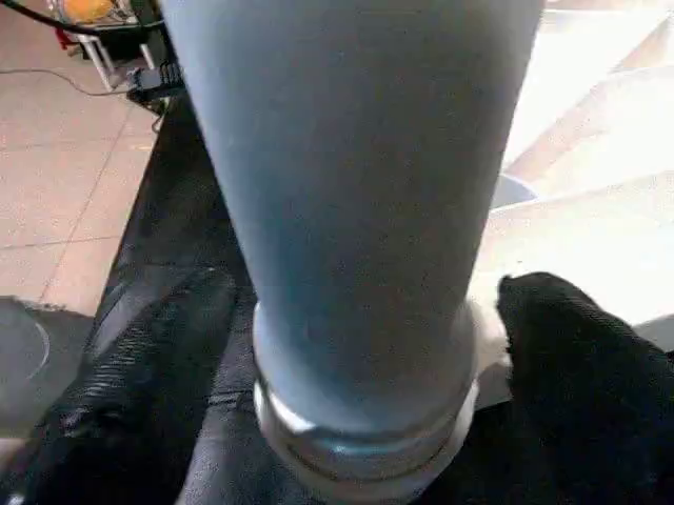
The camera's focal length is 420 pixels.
The depth of the spot at pixel <622, 91> is 8.8 inches.
The spot at pixel <655, 95> appears at a camera distance of 8.8 inches.
The spot at pixel <169, 418> has a depth from the camera of 2.4 inches.
The z-distance from the camera to the spot at pixel <44, 368> is 9.9 inches.
From the viewpoint of this photo, the spot at pixel <205, 289> is 3.3 inches away.
The distance from the camera to the spot at pixel <240, 318> minus the distance to the spot at pixel <461, 461> comes out to 1.6 inches.
